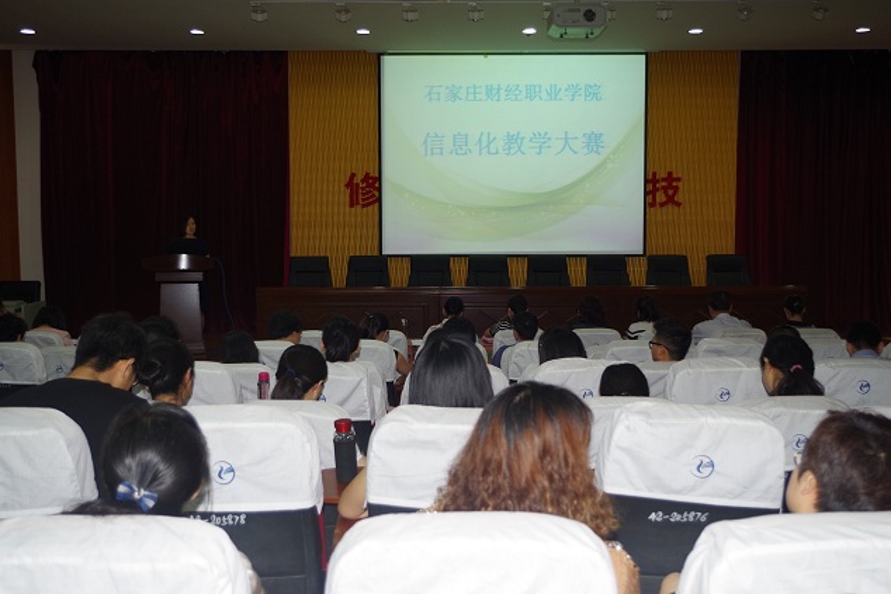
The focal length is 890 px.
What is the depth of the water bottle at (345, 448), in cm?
266.0
